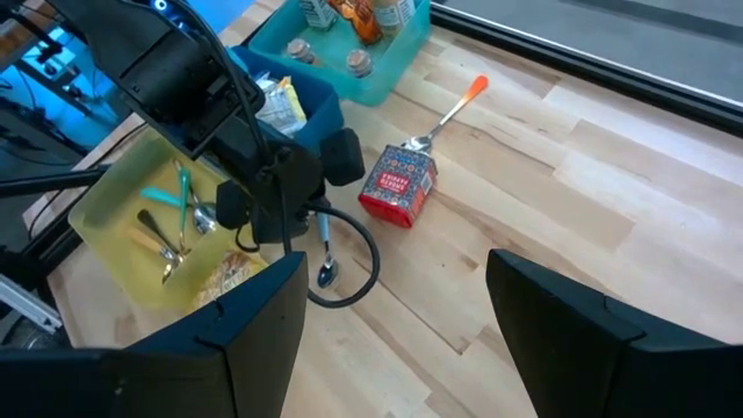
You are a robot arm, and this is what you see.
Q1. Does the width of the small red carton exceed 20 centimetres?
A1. no

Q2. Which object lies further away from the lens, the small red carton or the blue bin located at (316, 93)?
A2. the blue bin

